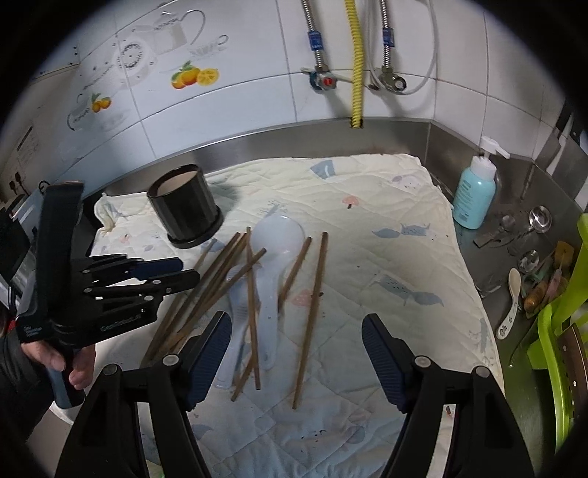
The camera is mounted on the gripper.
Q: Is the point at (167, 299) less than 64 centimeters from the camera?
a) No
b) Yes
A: b
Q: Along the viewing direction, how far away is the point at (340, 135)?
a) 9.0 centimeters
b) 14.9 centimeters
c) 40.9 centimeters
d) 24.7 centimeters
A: c
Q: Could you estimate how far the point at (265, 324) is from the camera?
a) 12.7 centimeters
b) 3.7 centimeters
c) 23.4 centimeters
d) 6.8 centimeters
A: c
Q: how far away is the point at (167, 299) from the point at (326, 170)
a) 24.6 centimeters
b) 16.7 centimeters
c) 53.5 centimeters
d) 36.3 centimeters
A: d
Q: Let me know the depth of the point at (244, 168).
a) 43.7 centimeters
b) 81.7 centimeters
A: a
